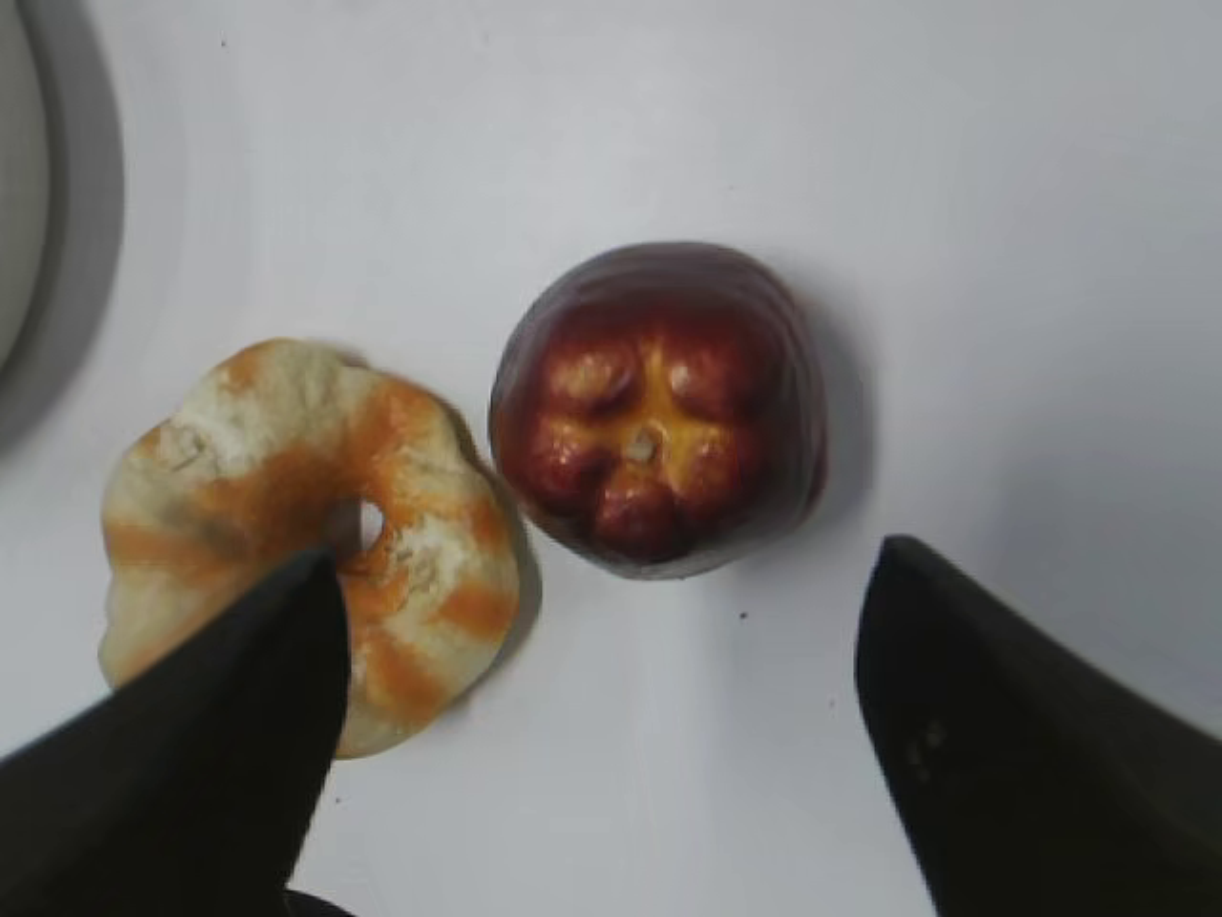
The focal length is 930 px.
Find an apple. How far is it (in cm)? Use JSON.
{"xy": [659, 411], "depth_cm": 15.7}
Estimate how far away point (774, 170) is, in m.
0.219
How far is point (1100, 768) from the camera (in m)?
0.072
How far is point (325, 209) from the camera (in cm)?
24.4
